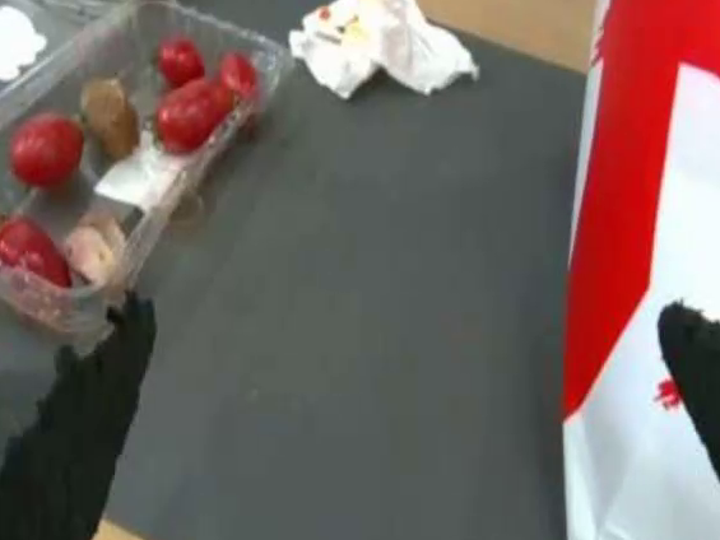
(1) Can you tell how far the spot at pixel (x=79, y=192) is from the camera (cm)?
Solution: Roughly 30.4 cm
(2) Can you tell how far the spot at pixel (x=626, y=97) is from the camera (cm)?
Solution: Roughly 19.8 cm
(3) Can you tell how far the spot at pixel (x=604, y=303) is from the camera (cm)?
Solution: Roughly 20.8 cm
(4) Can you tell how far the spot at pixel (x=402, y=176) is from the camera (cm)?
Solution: Roughly 36.6 cm
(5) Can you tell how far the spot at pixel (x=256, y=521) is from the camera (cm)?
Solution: Roughly 21.8 cm
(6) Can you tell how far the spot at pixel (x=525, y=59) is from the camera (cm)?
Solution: Roughly 50.1 cm
